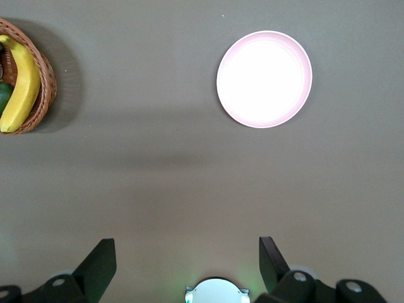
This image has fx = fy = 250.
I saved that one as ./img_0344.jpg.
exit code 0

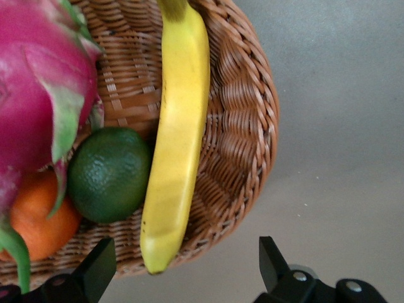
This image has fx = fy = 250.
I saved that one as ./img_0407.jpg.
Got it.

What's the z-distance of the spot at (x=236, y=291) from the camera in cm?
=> ~29.0 centimeters
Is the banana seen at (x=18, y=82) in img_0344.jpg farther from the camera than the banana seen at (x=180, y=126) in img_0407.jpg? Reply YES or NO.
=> YES
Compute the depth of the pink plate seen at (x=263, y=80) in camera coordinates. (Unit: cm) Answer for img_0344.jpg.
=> ~52.3 centimeters
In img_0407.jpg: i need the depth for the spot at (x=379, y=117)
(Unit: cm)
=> ~23.8 centimeters
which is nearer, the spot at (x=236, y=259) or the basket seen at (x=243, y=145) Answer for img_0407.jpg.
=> The basket seen at (x=243, y=145)
